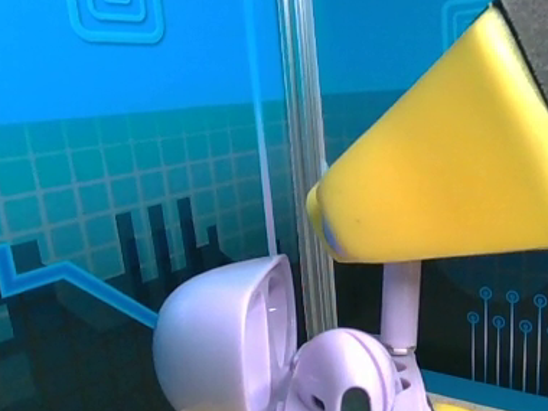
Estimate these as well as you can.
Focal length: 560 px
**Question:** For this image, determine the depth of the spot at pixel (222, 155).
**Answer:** 757 millimetres

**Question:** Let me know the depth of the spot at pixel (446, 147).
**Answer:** 76 millimetres

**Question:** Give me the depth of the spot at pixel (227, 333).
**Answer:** 68 millimetres

